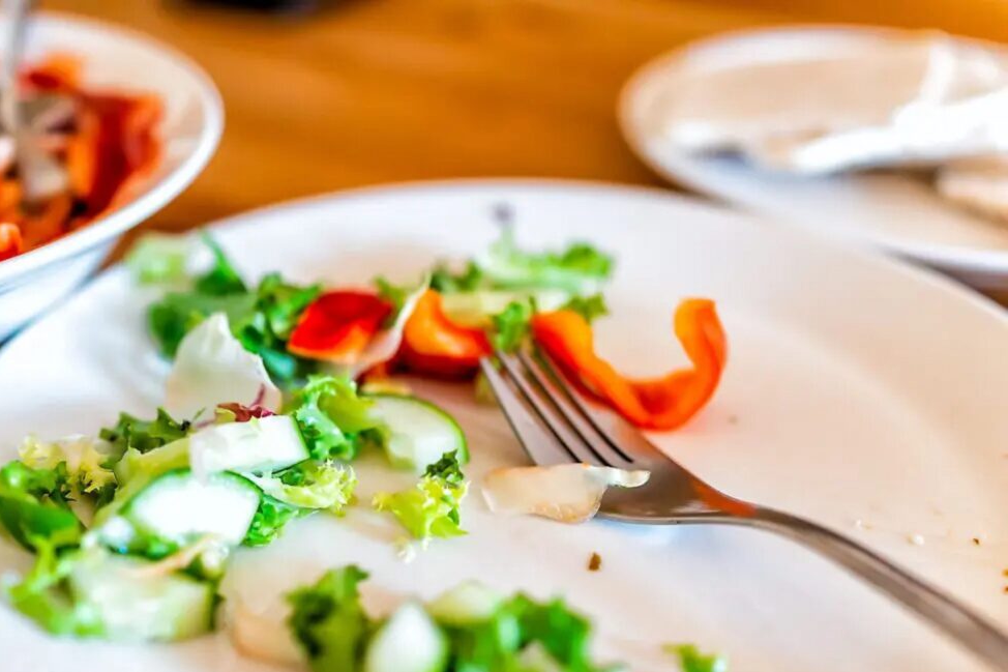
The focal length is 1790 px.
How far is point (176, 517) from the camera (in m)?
0.38
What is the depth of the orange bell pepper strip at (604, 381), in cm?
44.5
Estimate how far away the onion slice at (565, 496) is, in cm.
40.6
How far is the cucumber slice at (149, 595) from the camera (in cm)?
36.9
